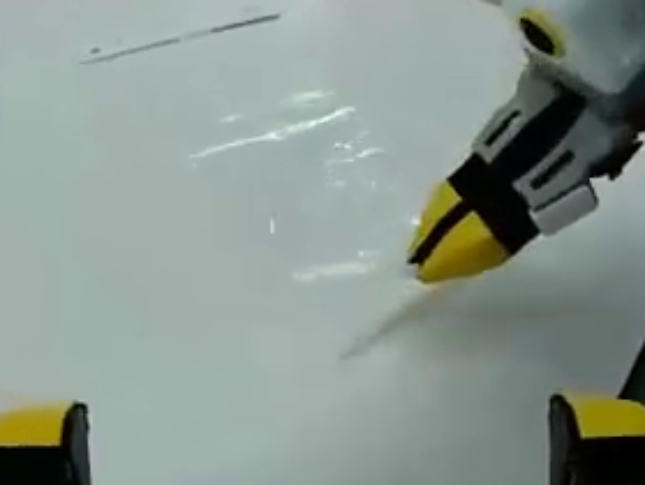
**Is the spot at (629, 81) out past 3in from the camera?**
yep

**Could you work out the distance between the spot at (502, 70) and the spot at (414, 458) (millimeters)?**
Just about 518mm.

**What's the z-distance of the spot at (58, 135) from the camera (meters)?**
Depth: 0.376m.

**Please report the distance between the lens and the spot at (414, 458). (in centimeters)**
Depth: 20.8cm.

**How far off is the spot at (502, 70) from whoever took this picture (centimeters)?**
The depth is 57.2cm.

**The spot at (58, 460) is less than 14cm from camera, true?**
yep

